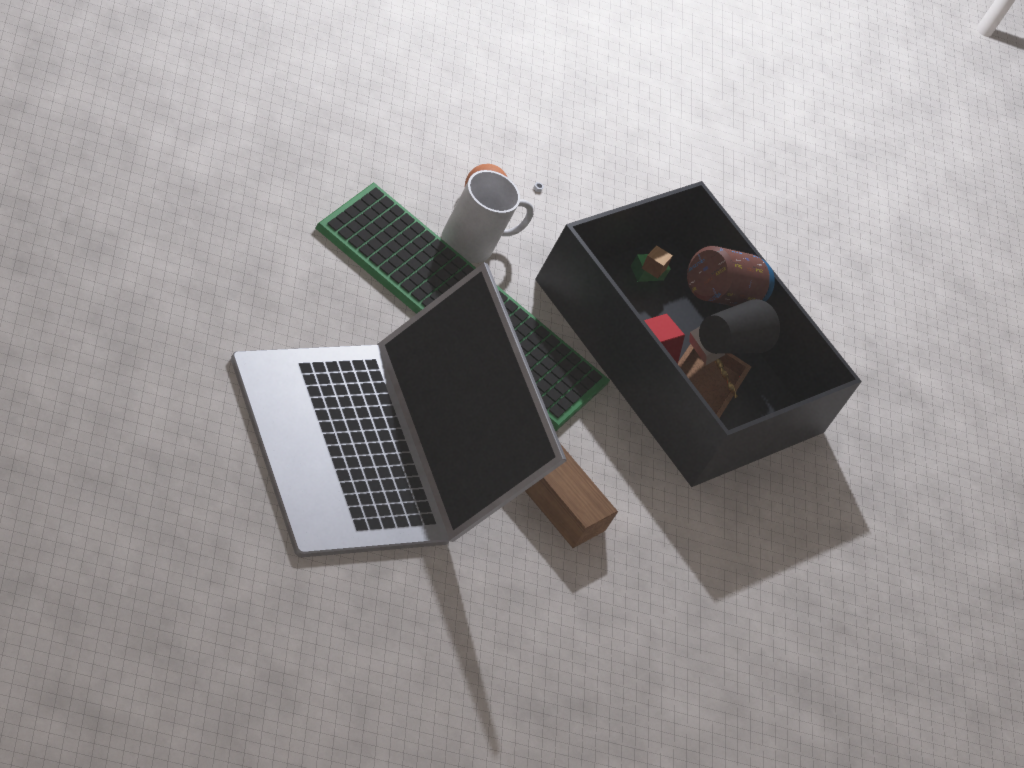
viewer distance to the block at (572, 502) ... 11.3 feet
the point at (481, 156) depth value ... 12.7 feet
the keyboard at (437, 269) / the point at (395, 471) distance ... 1.2 feet
